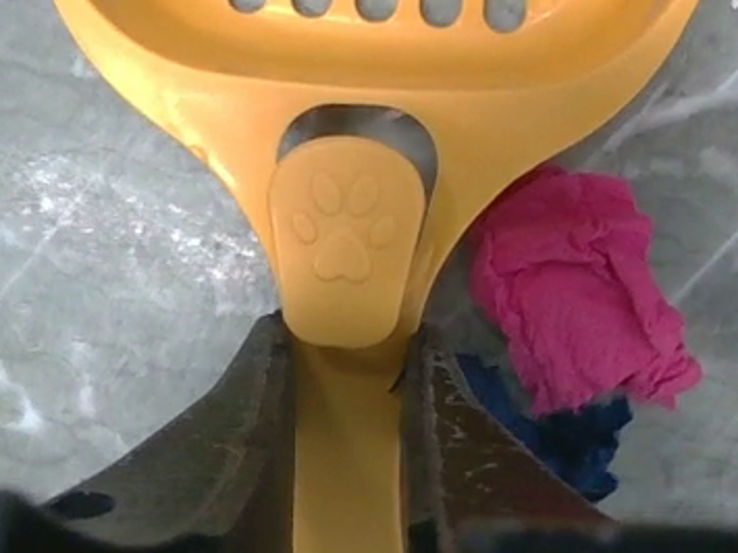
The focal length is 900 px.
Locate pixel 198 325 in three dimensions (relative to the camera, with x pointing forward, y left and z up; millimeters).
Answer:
(172, 32, -9)

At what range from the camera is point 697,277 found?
6.52 inches

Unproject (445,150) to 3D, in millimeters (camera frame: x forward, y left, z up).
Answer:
(135, -12, 19)

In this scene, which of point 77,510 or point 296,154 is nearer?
point 77,510

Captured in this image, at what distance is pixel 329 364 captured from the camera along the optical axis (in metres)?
0.142

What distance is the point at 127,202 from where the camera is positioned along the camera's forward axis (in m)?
0.166

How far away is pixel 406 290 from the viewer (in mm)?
139

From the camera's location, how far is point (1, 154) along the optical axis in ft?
0.540

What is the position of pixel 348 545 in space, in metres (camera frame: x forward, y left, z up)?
(0.156, 0.003, -0.046)

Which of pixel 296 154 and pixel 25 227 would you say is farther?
pixel 25 227

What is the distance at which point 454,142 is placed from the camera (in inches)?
5.30

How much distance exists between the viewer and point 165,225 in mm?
167

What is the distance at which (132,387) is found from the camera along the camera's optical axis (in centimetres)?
17.5

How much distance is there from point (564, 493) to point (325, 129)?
70mm

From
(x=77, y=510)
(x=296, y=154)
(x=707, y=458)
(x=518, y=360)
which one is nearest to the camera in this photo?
(x=77, y=510)

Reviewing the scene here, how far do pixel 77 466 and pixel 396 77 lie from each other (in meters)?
0.100

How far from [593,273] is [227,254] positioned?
66 millimetres

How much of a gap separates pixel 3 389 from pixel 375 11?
0.101 meters

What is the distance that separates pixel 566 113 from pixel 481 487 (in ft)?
0.227

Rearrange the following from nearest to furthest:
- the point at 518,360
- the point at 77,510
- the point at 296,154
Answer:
the point at 77,510, the point at 296,154, the point at 518,360

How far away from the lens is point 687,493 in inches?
6.98

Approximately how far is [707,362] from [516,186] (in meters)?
0.053
